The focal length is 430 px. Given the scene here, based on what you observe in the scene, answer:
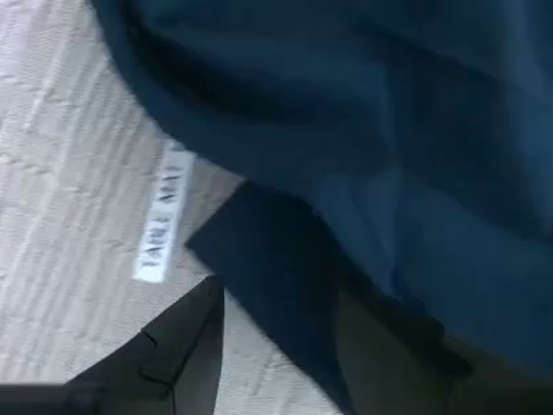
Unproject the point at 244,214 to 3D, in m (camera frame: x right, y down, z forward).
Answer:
(-0.011, 0.002, 0.142)

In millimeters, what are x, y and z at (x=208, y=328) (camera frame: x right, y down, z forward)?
(-12, 22, 75)

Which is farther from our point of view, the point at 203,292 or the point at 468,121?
the point at 468,121

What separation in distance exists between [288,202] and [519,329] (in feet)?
0.338

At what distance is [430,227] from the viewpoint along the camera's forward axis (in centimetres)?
15.8

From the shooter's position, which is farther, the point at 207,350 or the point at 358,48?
the point at 358,48

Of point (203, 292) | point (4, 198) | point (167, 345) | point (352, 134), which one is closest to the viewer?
point (167, 345)

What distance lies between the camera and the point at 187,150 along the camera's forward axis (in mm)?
137

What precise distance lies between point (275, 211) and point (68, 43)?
8.3 centimetres

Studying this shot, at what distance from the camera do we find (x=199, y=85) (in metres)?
0.134

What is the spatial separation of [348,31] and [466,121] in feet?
0.170

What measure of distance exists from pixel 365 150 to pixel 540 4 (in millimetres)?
81

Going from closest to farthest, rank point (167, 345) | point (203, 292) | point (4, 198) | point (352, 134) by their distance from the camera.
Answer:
point (167, 345) < point (203, 292) < point (4, 198) < point (352, 134)

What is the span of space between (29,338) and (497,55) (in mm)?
179

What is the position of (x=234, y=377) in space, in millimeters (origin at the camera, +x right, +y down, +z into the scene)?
(-15, 59, 147)

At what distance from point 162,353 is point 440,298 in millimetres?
124

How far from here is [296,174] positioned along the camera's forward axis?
0.136 meters

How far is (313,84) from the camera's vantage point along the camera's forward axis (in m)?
0.139

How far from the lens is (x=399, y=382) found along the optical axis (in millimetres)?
72

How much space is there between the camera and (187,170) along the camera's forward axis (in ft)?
0.452

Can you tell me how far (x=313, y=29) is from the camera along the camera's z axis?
0.143 m

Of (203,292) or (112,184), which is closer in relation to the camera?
(203,292)

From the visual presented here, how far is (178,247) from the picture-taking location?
0.138 meters
